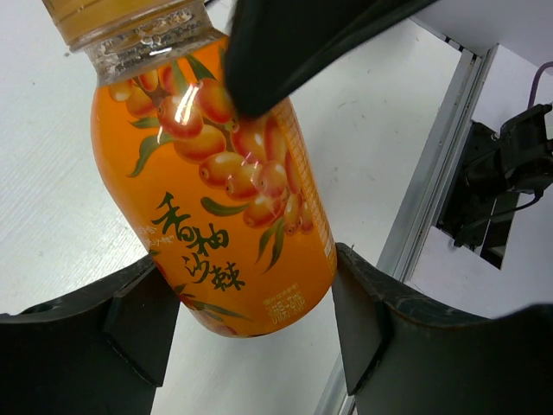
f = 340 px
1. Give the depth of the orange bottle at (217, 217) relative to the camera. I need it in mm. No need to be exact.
90 millimeters.
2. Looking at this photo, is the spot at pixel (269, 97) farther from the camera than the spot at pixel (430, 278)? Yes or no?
No.
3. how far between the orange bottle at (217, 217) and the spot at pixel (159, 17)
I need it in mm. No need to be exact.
49 millimeters.
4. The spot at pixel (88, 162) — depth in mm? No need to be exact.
395 millimeters.
